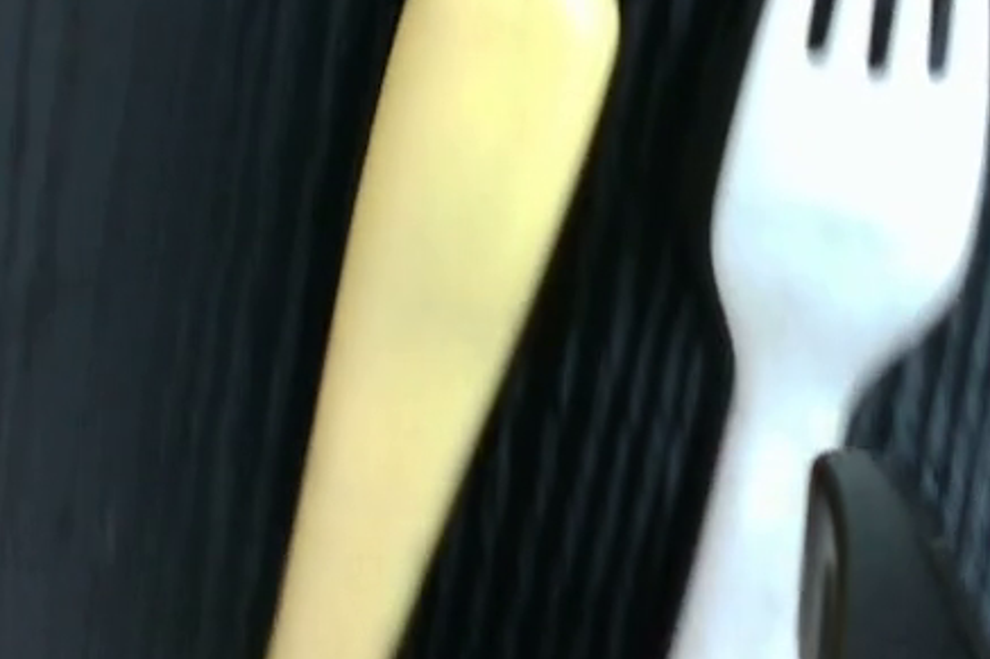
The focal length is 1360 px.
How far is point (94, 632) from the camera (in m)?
0.17
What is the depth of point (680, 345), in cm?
15.6
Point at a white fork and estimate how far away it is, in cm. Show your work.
Position in the image: (850, 186)
Edges: (713, 268), (948, 305)
Size in pixels = sqrt((948 - 713)^2 + (305 - 268)^2) = 238 px
True size ≈ 2.6 cm
Depth = focal length * true size / size in pixels = 1360 * 2.6 / 238 = 14.9 cm
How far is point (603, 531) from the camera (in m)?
0.16
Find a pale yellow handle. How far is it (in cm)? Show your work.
Position in the image: (497, 78)
Edges: (336, 305), (509, 352)
Size in pixels = sqrt((509 - 336)^2 + (352 - 305)^2) = 179 px
True size ≈ 2.0 cm
Depth = focal length * true size / size in pixels = 1360 * 2.0 / 179 = 15.2 cm
